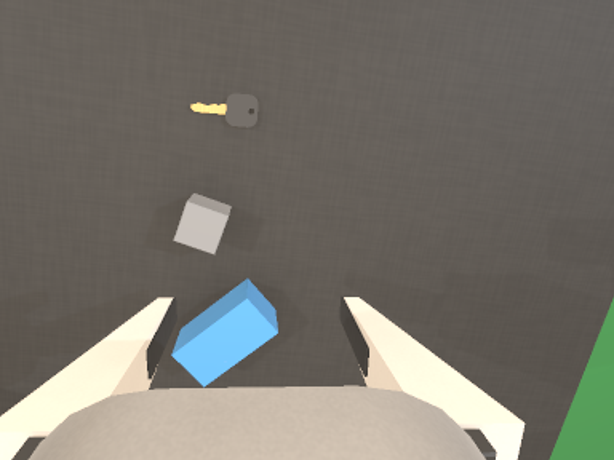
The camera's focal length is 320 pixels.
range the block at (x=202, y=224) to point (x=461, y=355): 251 mm
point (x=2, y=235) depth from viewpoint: 212 mm
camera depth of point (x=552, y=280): 302 mm
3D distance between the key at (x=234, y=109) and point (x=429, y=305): 222 mm
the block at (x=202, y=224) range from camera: 207 mm
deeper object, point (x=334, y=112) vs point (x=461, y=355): point (x=461, y=355)
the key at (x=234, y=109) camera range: 211 mm
